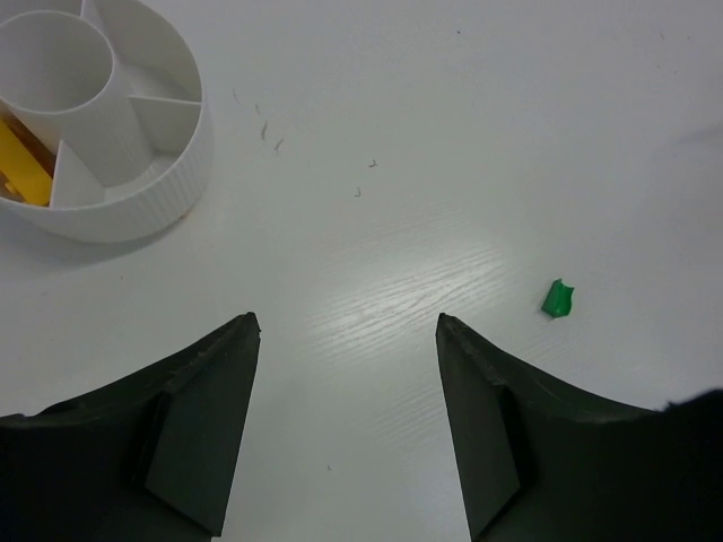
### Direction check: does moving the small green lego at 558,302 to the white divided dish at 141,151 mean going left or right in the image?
left

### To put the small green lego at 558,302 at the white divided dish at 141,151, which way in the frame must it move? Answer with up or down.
up

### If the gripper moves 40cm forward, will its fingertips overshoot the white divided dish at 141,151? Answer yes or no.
yes

